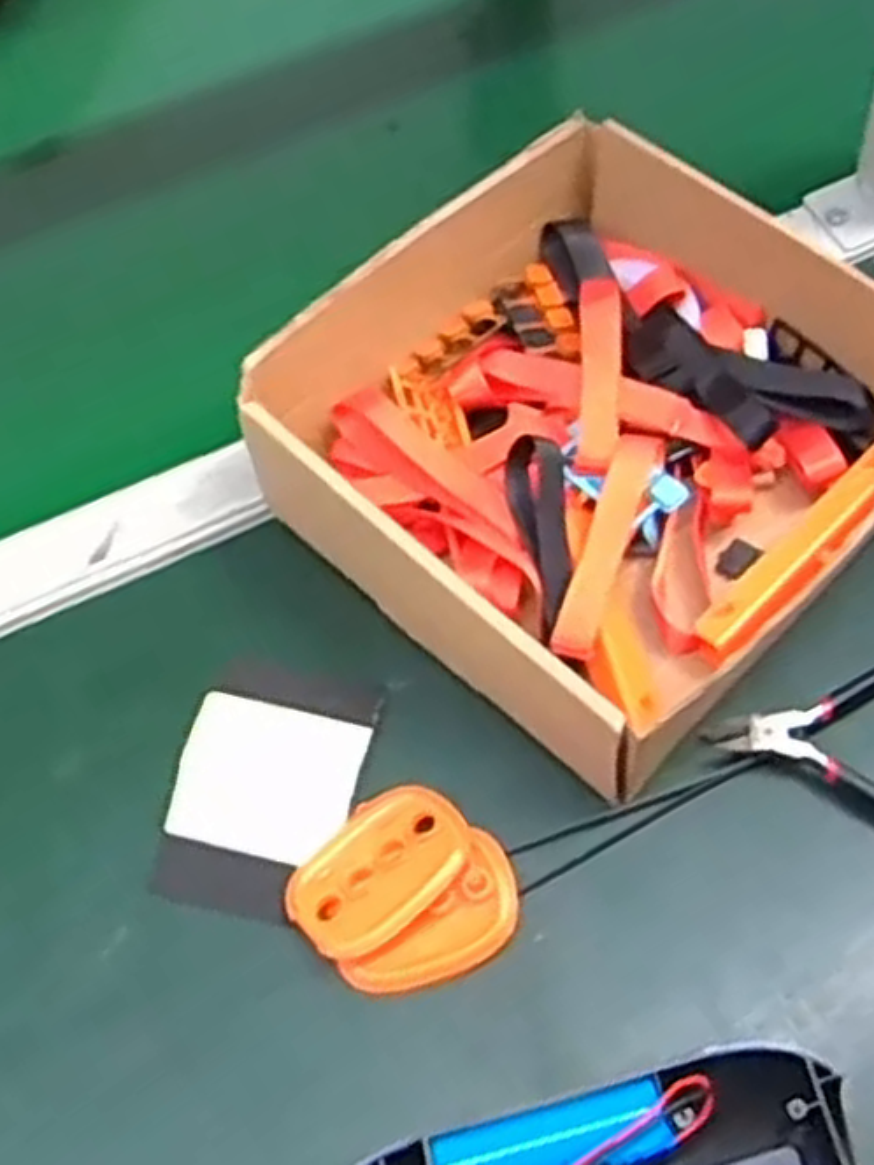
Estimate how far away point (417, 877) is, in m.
0.41
